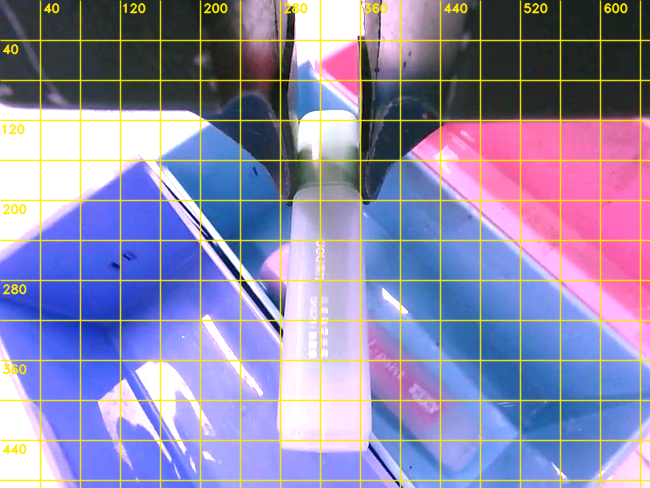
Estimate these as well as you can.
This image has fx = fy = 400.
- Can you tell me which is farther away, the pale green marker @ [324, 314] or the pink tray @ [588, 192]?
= pink tray
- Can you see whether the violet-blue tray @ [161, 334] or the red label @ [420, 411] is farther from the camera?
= violet-blue tray
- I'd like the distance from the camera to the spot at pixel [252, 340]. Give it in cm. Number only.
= 18.7
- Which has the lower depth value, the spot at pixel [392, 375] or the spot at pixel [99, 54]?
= spot at pixel [99, 54]
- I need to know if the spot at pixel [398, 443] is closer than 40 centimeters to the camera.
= yes
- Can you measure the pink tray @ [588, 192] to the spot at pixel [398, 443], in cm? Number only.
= 14.1
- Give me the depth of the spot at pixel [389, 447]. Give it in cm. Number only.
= 15.6
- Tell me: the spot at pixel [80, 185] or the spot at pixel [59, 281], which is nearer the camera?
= spot at pixel [59, 281]
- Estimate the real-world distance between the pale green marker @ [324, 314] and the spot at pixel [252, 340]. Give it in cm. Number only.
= 9.1
